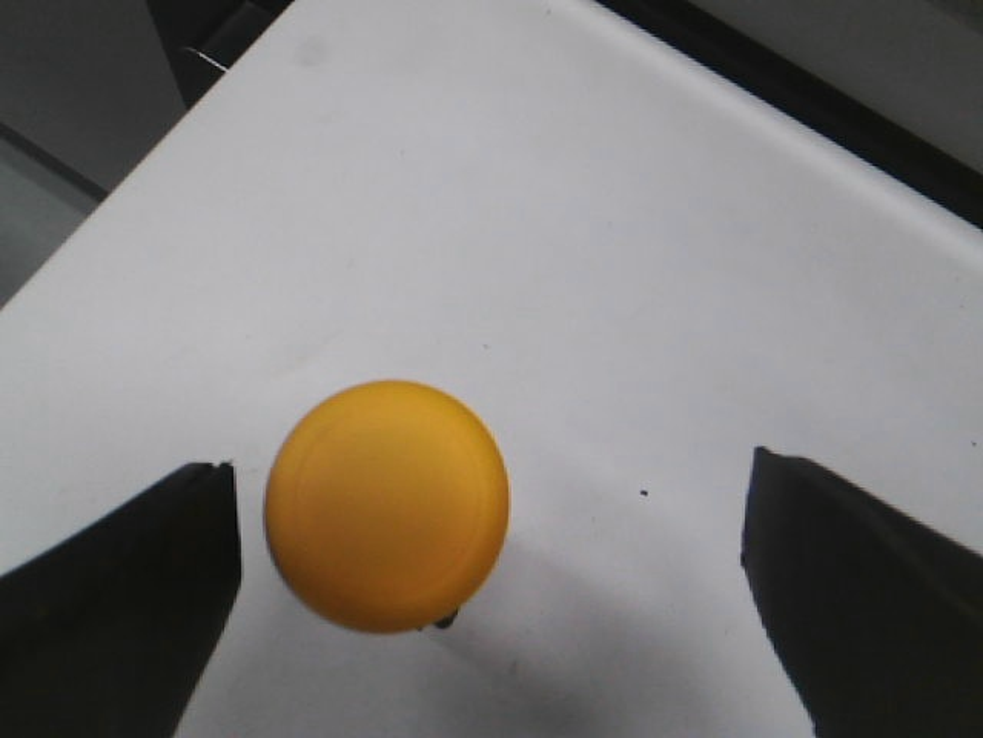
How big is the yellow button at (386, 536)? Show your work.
Physical span ~ 3.8 cm
Edge pixels: (386, 382), (386, 631)
Span in pixels = 631 - 382 = 249 px
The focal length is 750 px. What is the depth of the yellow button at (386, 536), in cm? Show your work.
Depth = focal length * physical span / span in pixels = 750 * 3.8 / 249 = 11.4 cm
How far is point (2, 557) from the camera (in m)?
0.173
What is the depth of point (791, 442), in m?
0.211
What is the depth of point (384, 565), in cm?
11.4
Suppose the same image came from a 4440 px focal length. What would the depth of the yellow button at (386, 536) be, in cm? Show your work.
Depth = focal length * physical span / span in pixels = 4440 * 3.8 / 249 = 67.8 cm
